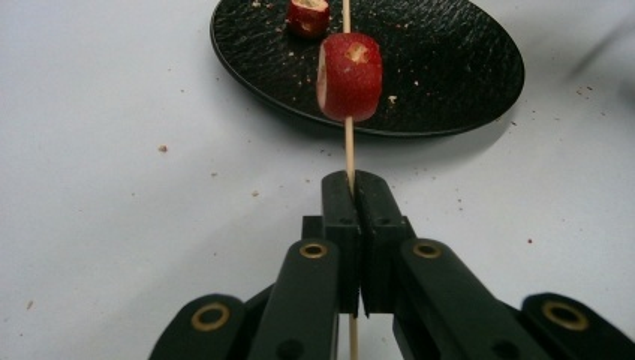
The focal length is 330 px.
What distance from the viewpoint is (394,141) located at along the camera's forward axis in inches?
7.42

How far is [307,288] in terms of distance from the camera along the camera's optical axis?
5.9cm

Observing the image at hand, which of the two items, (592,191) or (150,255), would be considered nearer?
(150,255)

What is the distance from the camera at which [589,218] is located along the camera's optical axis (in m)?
0.168

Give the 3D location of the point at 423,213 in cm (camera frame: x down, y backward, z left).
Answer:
(1.6, -16.0, -5.2)

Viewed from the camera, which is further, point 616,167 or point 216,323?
point 616,167

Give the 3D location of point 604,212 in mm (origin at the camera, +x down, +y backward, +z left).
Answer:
(17, -171, -152)

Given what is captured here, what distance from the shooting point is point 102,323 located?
11.8 centimetres

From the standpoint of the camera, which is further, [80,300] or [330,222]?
[80,300]

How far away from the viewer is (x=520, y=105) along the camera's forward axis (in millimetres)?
222

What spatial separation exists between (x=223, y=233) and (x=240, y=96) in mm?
93

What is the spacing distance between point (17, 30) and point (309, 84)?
0.205 metres

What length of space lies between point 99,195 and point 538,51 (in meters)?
0.330

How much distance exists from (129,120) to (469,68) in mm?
215

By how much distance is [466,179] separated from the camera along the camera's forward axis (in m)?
0.177

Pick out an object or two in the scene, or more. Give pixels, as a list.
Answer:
- wooden skewer (348, 140)

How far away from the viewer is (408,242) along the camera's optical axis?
71 mm

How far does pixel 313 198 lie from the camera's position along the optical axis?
15.9 cm
